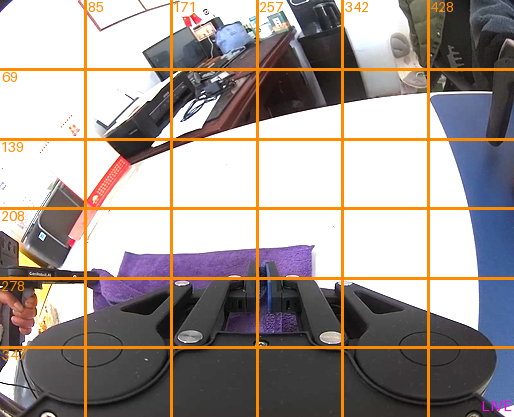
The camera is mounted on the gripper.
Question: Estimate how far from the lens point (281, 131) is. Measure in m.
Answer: It's about 0.382 meters away.

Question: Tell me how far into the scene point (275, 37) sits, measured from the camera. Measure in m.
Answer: Looks like 1.176 meters.

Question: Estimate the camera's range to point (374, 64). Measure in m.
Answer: Somewhere near 1.332 meters.

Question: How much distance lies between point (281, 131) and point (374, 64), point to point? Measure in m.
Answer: That's roughly 1.518 meters.

